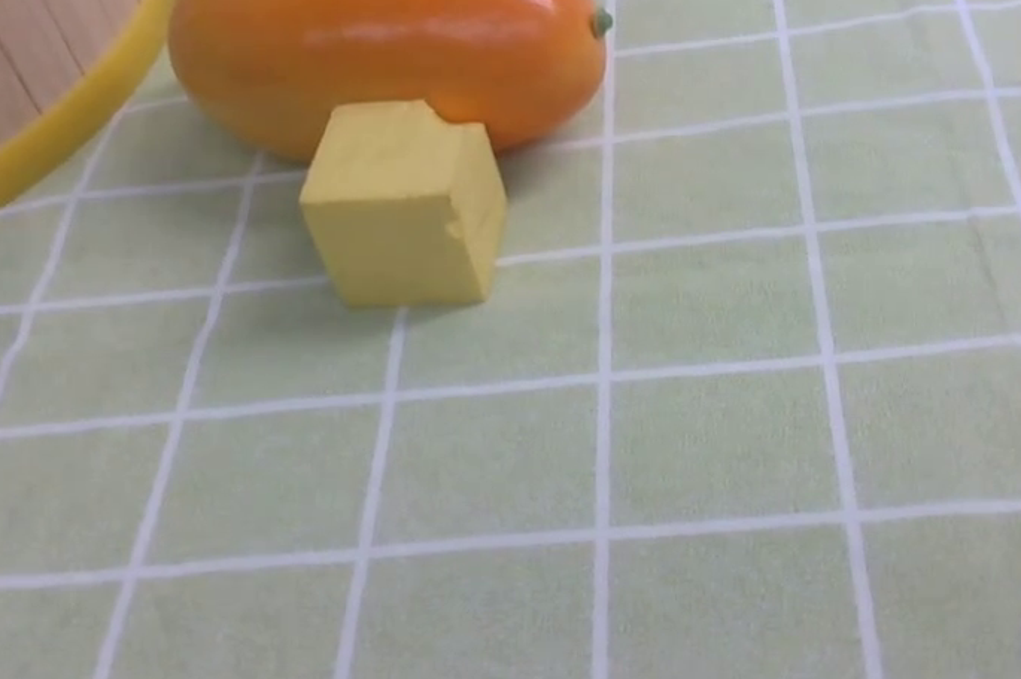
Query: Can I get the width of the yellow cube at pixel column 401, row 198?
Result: Best guess: 0.051 m.
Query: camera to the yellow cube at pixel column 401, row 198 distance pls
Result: Looks like 0.306 m.
